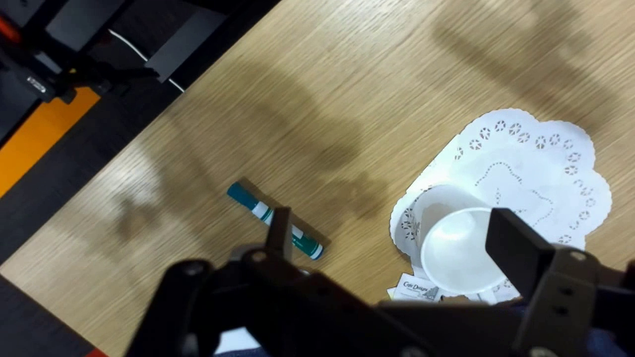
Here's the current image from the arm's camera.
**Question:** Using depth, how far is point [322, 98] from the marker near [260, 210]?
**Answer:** I get 14.2 cm.

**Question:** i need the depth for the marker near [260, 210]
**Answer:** 40.9 cm from the camera.

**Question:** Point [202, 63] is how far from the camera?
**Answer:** 107.5 cm from the camera.

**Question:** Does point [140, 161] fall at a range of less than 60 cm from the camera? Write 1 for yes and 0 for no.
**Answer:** 1

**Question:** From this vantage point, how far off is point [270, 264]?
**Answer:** Roughly 11.1 cm.

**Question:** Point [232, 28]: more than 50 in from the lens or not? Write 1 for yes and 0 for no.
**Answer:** 0

